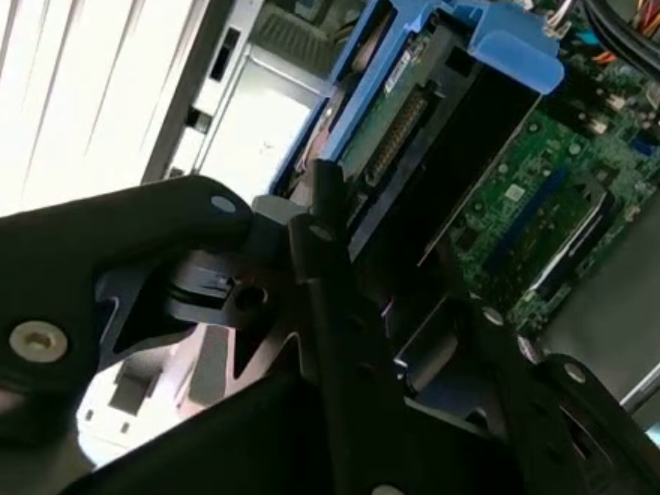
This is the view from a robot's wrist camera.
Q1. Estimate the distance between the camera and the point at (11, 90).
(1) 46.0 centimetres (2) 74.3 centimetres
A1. (1) 46.0 centimetres

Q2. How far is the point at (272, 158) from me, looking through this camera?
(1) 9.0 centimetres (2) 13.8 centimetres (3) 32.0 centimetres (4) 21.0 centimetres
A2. (3) 32.0 centimetres

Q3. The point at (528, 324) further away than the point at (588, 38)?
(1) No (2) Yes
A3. (2) Yes

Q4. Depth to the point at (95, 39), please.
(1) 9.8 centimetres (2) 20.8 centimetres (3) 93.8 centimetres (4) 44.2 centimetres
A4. (4) 44.2 centimetres

